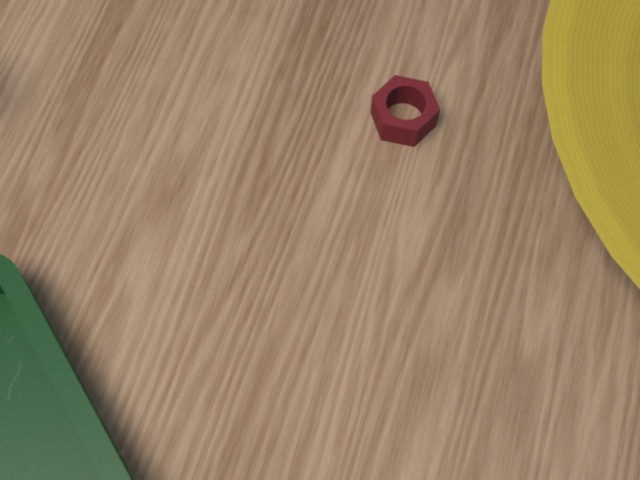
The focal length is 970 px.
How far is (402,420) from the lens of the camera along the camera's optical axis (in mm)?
275

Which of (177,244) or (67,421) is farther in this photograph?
(177,244)

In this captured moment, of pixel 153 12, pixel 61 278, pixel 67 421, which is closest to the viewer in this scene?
pixel 67 421

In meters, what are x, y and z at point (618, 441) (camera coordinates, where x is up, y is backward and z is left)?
(-0.057, -0.273, -0.084)

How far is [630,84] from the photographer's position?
12.32 inches

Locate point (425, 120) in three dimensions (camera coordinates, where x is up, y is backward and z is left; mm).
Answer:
(38, -306, -33)

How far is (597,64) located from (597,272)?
0.07 m

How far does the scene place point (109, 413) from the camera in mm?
275

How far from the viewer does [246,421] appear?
10.80 inches

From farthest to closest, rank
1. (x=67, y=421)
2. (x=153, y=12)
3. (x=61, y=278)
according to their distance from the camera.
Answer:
(x=153, y=12), (x=61, y=278), (x=67, y=421)

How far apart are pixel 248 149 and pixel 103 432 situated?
10.5 cm

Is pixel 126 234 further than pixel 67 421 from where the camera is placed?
Yes

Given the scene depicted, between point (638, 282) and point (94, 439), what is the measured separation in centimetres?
15.5

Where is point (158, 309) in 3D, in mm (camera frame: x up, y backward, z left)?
(-21, -289, 48)

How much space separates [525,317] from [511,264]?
18 mm

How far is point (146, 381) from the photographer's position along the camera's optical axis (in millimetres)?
279

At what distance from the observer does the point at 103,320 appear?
0.941ft

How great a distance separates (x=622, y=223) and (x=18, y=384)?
180 mm

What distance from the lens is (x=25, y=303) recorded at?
0.27 metres

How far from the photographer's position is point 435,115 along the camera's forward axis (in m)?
0.31

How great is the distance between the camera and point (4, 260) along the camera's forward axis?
274 millimetres
